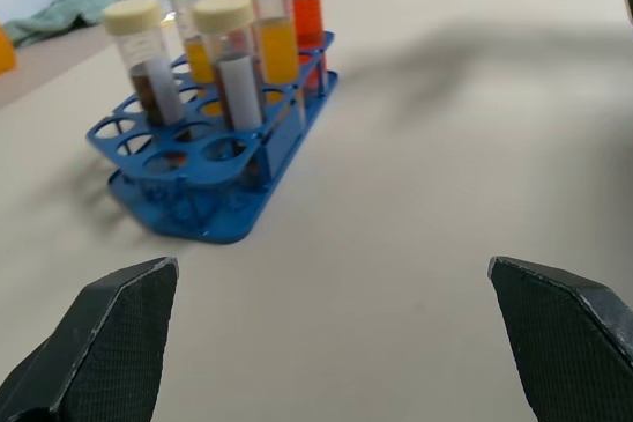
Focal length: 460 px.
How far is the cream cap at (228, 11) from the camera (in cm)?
25.3
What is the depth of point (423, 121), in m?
0.352
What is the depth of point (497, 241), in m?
0.241
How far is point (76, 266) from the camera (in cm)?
27.1
